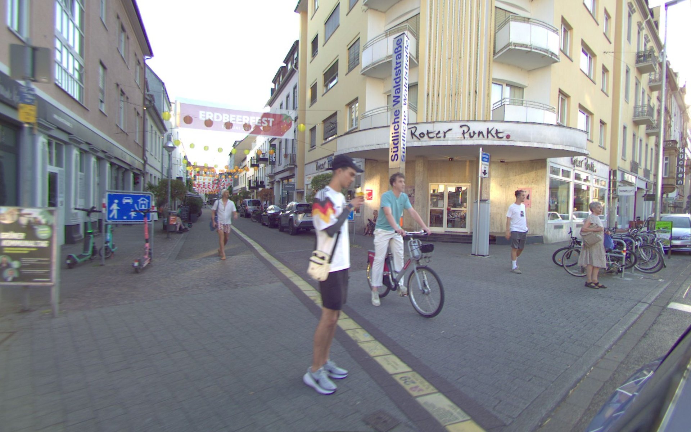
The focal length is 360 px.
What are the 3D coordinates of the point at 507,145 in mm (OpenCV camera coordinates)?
(6170, -2371, 13242)

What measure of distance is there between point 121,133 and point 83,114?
615 centimetres

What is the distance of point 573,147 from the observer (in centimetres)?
1342

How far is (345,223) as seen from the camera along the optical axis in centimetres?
287

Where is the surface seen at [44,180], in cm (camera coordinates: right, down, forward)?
(-752, -77, 905)

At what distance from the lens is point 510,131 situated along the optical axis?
41.1 ft

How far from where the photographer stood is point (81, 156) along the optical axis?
12.8 meters

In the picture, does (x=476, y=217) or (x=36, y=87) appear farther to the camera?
(x=476, y=217)

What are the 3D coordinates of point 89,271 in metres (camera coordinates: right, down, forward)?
(-4.68, 1.07, 6.66)

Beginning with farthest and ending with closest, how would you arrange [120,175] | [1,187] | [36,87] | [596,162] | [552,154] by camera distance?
[596,162] > [120,175] > [552,154] > [1,187] > [36,87]

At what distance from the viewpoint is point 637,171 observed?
2778 cm

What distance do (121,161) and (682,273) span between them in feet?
71.9

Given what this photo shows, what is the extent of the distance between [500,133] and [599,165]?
1216cm

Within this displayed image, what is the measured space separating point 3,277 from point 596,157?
24504 mm

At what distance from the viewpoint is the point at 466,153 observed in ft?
49.2

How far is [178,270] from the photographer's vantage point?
6986 mm

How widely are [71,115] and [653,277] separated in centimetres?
1600

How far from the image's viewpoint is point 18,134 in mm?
8517

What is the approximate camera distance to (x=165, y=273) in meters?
6.65

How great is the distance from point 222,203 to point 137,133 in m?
17.4

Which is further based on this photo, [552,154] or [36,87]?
[552,154]

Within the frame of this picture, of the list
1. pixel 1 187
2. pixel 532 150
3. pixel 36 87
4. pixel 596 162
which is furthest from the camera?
pixel 596 162
